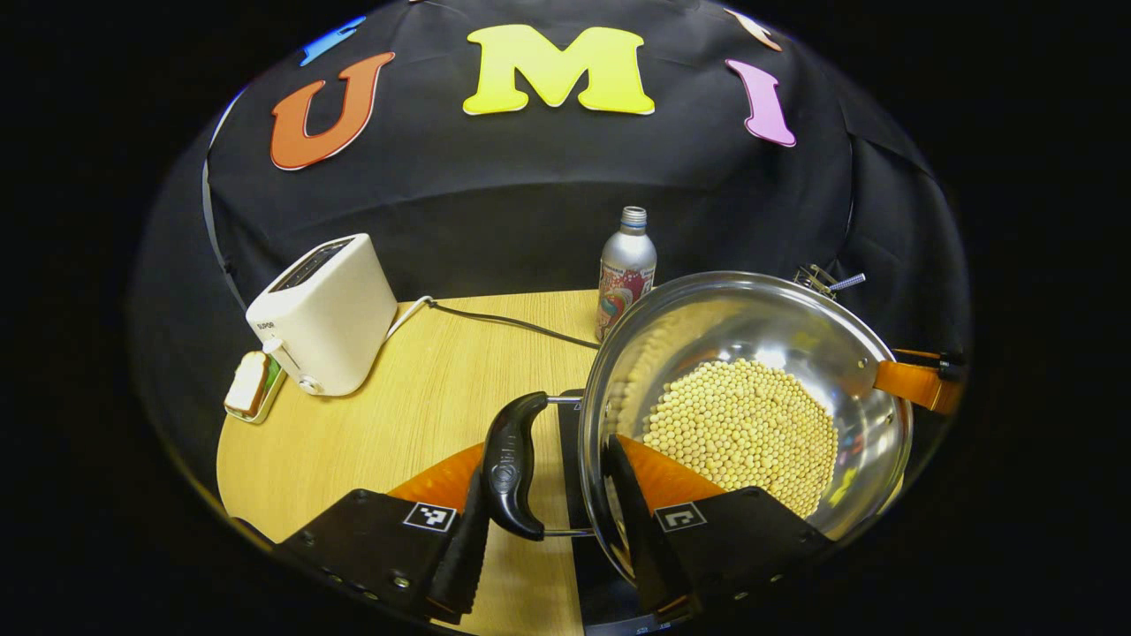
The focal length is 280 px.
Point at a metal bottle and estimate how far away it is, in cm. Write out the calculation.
Position in the image: (626, 269)
Edge pixels: (600, 271), (654, 277)
Apparent size = √((654 - 600)² + (277 - 271)²) = 54 px
True size ≈ 5.6 cm
Depth = focal length · true size / apparent size = 280 · 5.6 / 54 = 29.0 cm
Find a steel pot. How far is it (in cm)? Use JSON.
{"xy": [751, 353], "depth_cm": 20.4}
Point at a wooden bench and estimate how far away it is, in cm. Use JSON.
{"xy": [424, 397], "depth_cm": 27.7}
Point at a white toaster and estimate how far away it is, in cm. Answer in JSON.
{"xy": [322, 314], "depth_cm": 22.7}
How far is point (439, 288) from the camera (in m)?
0.519
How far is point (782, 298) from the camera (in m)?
0.182
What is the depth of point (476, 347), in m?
0.342
